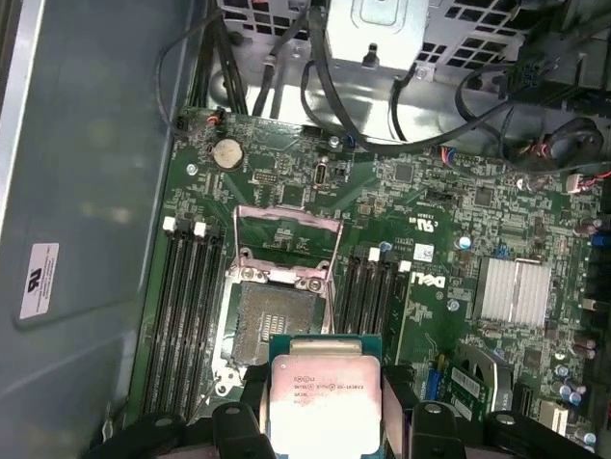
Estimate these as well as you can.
The green motherboard at pixel (431, 191) lies at roughly 26.3 cm from the camera.
Seen from the camera, the cpu at pixel (323, 399) lies at a depth of 14.2 cm.
The distance from the camera to the spot at (184, 441) comes out to 9.8 cm.
The straight-line distance between the cpu at pixel (323, 399) and the open socket at pixel (271, 322) is 12.3 cm.
